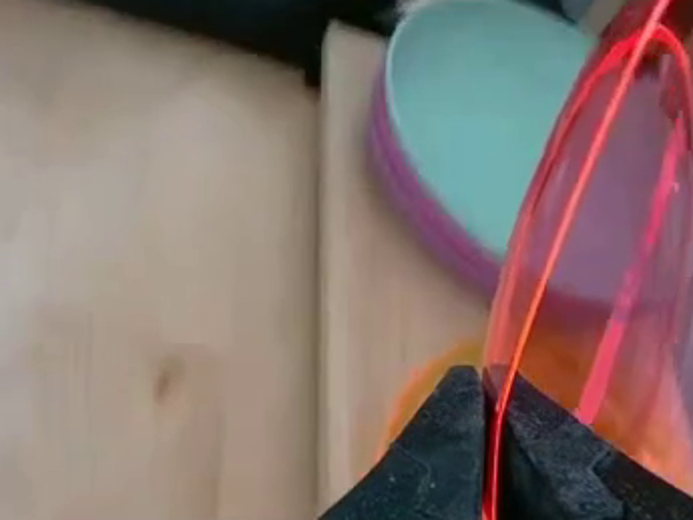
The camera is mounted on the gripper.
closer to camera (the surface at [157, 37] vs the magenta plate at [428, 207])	magenta plate at [428, 207]
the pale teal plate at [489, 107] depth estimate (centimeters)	34
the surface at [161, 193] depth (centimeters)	33
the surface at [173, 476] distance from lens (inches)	10
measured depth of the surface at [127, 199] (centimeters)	32
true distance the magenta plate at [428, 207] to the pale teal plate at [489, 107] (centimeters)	8
